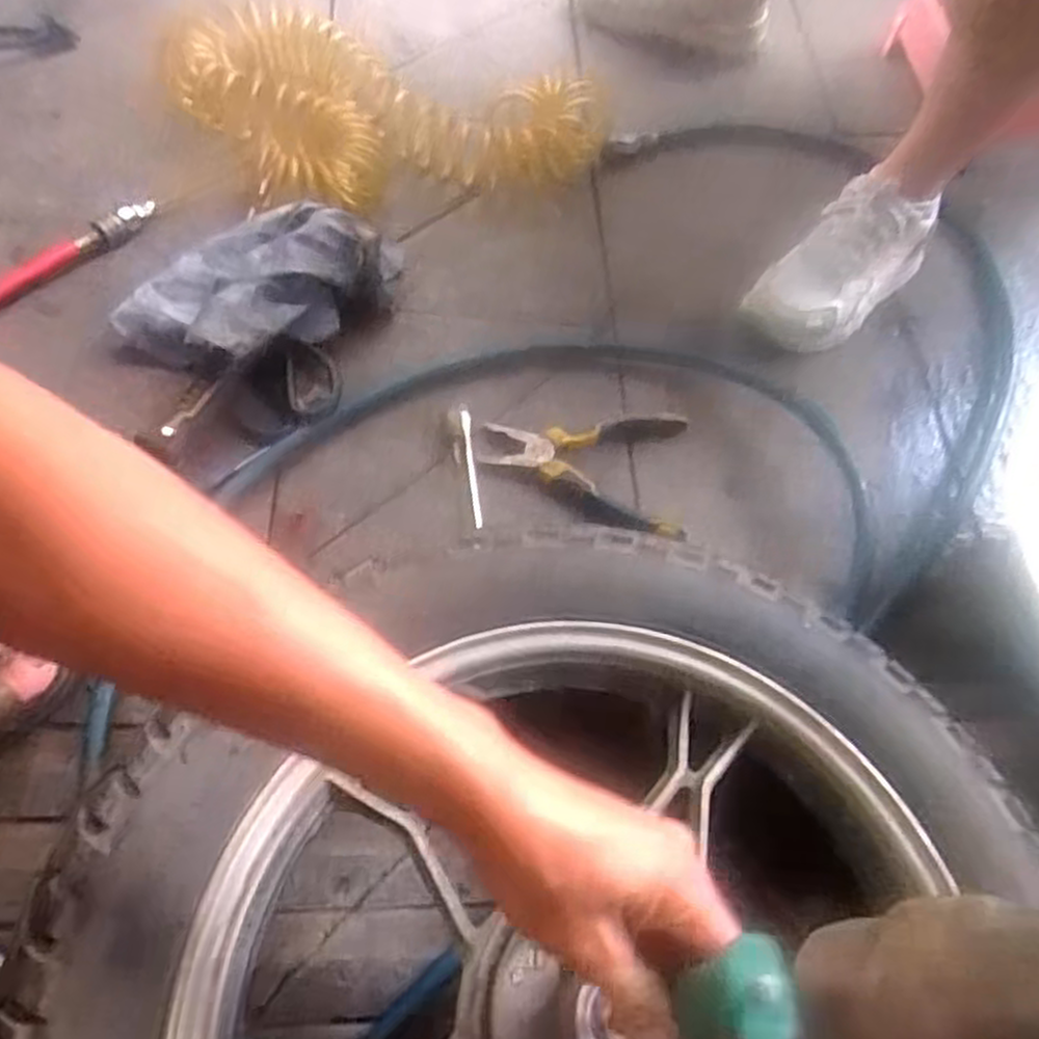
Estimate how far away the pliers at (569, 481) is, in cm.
72.3
